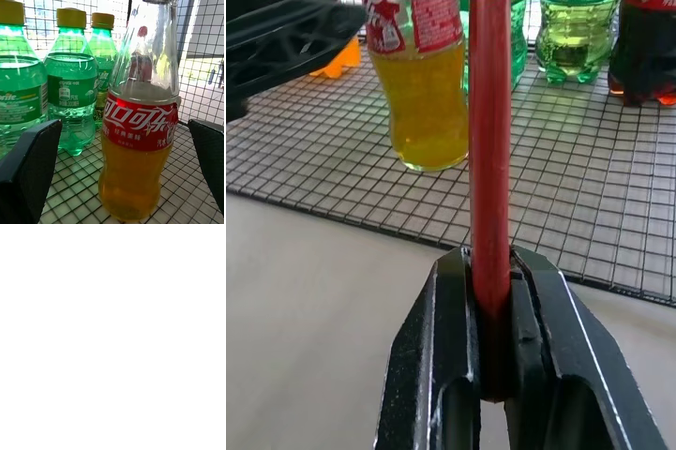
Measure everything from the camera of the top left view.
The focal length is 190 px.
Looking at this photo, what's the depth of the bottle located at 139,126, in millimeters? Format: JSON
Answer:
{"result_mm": 113}
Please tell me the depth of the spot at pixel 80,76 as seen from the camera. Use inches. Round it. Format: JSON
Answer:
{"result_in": 7}
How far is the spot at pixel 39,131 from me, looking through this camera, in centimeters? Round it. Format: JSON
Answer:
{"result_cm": 7}
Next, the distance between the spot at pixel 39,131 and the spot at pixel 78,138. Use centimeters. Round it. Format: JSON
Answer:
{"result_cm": 14}
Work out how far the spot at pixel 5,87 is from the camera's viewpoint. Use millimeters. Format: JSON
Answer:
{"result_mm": 139}
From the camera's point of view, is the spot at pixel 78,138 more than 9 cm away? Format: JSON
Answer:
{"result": true}
